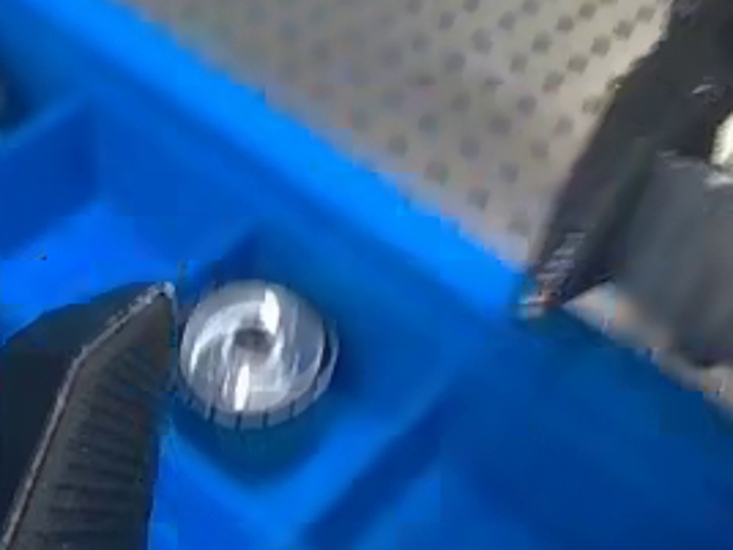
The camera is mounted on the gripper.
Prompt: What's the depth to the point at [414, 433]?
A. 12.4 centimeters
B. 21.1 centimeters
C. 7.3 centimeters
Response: B.

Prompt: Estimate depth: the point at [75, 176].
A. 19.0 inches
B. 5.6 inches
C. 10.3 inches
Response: C.

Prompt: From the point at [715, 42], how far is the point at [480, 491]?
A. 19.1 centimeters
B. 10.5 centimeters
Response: B.

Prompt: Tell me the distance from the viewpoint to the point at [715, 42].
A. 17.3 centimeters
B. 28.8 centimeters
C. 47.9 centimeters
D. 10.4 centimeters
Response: A.

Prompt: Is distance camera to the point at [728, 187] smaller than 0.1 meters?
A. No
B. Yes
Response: A.

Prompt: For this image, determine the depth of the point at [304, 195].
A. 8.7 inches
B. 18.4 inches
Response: A.

